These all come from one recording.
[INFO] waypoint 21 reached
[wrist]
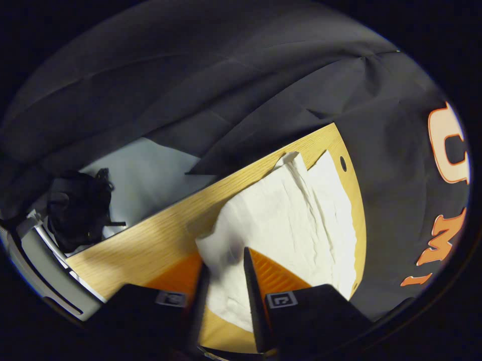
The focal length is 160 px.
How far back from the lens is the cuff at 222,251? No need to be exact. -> 0.14 m
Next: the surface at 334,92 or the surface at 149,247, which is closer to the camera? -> The surface at 149,247
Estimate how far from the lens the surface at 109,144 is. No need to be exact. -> 0.51 m
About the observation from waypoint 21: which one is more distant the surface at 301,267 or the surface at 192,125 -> The surface at 192,125
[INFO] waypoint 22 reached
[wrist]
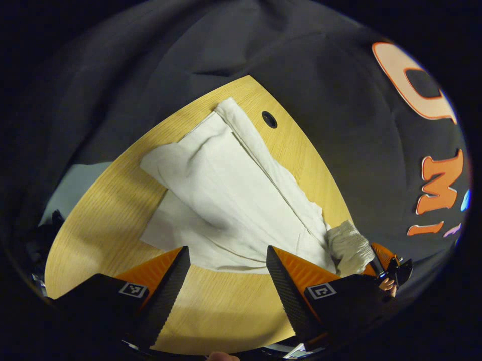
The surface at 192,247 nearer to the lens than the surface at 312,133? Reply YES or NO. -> YES
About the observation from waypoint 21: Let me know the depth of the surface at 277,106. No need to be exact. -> 0.47 m
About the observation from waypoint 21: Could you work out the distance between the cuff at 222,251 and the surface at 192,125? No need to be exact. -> 0.68 m
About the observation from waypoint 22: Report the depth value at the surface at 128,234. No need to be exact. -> 0.13 m
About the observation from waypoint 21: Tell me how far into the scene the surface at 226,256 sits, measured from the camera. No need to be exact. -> 0.14 m
